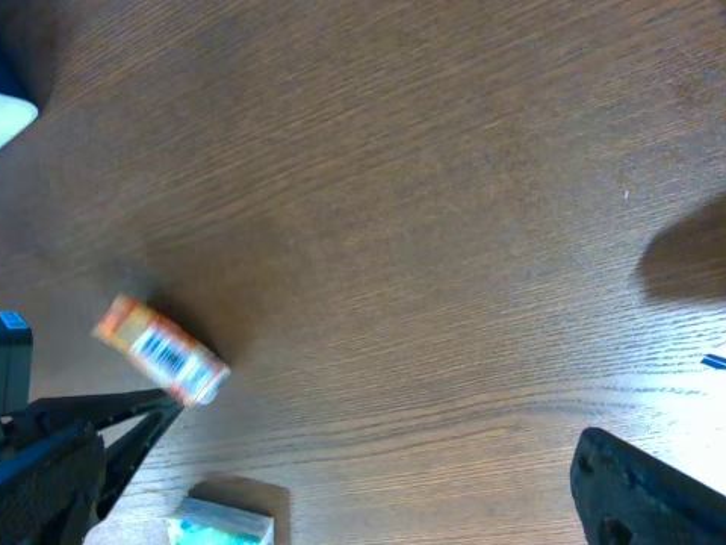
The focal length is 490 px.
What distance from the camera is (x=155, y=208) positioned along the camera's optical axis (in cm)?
29.9

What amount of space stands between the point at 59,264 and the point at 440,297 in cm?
26.0

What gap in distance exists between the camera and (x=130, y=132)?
28.8 cm

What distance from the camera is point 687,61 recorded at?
223mm

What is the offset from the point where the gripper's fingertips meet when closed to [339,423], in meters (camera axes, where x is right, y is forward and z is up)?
(-0.010, 0.222, -0.063)

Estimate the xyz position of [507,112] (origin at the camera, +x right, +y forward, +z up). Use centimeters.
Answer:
(7.0, 24.3, 7.8)

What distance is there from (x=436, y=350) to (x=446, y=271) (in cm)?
4.8

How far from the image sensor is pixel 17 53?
289mm

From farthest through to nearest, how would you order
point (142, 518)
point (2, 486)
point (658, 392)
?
point (142, 518) → point (658, 392) → point (2, 486)

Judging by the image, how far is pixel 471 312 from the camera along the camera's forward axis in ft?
0.908

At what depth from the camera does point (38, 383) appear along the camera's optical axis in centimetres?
36.6

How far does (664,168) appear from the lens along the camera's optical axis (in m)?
0.237

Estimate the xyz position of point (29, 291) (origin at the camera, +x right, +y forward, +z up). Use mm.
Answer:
(-242, 341, -14)

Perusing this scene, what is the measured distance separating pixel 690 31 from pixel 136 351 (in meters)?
0.330

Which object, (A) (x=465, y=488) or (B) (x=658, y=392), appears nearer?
(B) (x=658, y=392)

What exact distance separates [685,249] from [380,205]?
15.1 cm

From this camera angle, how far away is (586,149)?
241 mm

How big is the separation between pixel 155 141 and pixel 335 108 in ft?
0.371

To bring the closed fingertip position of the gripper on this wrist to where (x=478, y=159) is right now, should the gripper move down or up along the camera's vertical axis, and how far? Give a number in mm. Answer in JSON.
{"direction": "up", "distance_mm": 92}

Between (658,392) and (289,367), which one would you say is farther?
(289,367)

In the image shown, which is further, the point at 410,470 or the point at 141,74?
the point at 410,470

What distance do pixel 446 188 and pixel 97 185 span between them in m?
0.218

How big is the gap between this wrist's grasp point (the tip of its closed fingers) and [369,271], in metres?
0.191

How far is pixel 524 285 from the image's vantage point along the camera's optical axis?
0.873ft

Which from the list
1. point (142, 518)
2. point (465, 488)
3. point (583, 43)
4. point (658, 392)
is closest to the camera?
point (583, 43)

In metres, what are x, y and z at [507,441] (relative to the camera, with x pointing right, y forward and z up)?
(0.085, 0.295, -0.100)

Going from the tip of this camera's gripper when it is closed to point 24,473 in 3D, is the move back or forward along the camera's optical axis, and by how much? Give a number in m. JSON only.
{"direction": "back", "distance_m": 0.025}
